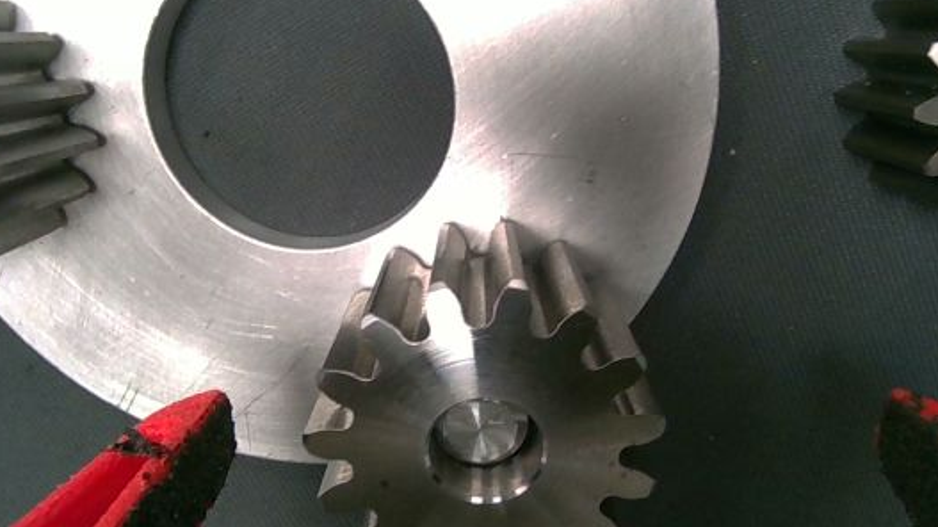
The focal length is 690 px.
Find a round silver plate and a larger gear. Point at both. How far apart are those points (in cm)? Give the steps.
Round silver plate: pixel (570, 8), depth ≈ 10.8 cm
Larger gear: pixel (483, 403), depth ≈ 9.7 cm
Difference across the image ≈ 6.1 cm
Depth difference = 10.8 − 9.7 = 1.1 cm
Straight-line distance = √(difference across the image² + depth difference²) = √(6.1² + 1.1²) = 6.2 cm
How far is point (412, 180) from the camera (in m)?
0.119
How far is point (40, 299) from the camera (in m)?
0.117
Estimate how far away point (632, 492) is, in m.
0.098
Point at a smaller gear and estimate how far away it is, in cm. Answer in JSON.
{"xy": [0, 141], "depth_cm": 9.0}
